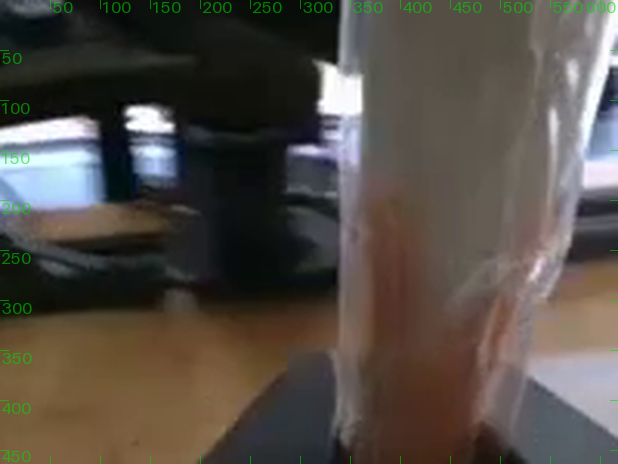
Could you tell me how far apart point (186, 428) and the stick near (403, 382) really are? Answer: 16.1 in
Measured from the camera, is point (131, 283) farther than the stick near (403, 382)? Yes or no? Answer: yes
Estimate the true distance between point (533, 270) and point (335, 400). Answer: 0.8 in
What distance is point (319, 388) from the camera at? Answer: 3.6 in
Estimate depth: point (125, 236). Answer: 26.1 in
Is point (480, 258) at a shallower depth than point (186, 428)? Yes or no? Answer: yes
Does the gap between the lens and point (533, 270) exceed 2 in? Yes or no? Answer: yes
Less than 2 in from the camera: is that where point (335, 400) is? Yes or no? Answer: no
